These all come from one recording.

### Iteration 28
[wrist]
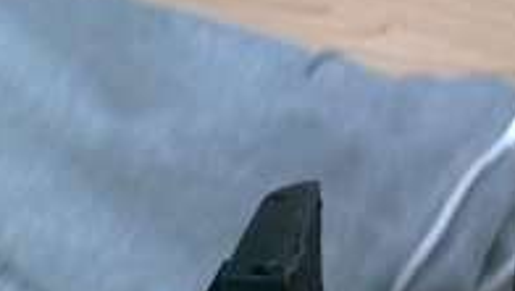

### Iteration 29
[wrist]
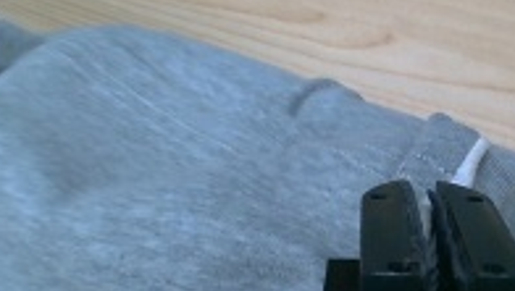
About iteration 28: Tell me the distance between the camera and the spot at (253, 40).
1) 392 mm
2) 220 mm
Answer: 2) 220 mm

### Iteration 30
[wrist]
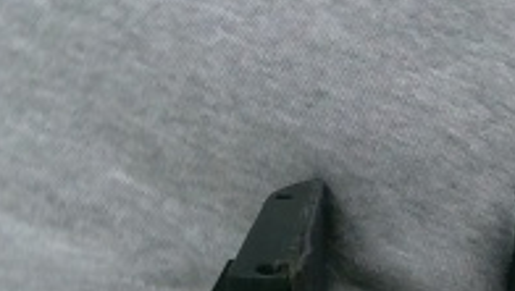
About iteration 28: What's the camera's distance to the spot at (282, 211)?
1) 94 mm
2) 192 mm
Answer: 1) 94 mm
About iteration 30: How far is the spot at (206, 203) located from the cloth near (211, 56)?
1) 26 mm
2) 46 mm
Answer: 1) 26 mm
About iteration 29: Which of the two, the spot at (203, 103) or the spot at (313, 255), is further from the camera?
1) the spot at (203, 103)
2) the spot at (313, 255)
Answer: 1) the spot at (203, 103)
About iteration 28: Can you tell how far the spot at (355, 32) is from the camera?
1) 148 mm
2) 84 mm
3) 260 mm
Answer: 3) 260 mm
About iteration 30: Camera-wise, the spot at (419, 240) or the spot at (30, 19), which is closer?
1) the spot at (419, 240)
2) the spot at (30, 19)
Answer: 1) the spot at (419, 240)
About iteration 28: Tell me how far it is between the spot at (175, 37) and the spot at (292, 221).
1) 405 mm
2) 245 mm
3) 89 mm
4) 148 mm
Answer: 4) 148 mm
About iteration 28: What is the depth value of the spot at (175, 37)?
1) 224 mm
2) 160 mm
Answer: 1) 224 mm
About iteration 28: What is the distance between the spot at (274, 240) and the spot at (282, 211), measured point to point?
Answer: 11 mm.
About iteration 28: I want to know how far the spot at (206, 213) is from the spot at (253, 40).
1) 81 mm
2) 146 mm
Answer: 1) 81 mm
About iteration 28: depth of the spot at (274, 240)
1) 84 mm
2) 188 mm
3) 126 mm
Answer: 1) 84 mm
